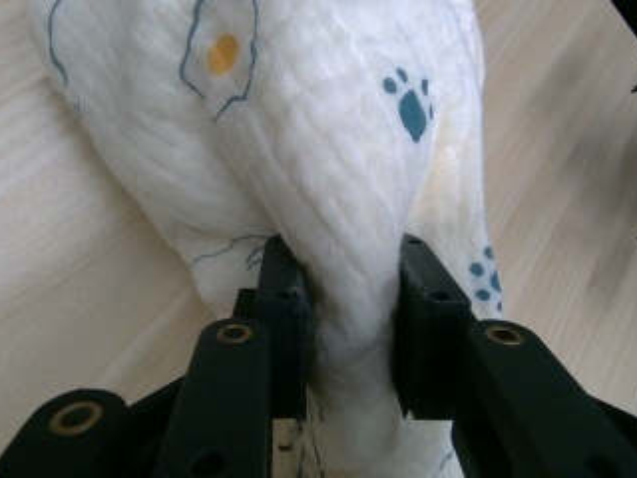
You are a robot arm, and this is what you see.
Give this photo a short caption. Gripper holding a patterned white cloth
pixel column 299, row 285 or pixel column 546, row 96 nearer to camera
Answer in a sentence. Checking pixel column 299, row 285 against pixel column 546, row 96, the one with less depth is pixel column 299, row 285.
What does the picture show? A black two-fingered gripper has a white cloth with paw prints and line drawings between its jaws, above a light wood-grain surface.
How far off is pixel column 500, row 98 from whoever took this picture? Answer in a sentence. From where the picture was taken, pixel column 500, row 98 is about 248 millimeters away.
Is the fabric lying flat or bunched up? It is bunched up, gathered between the gripper's jaws.
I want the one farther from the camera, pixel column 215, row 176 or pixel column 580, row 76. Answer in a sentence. Looking at pixel column 215, row 176 and pixel column 580, row 76, the one further back is pixel column 580, row 76.
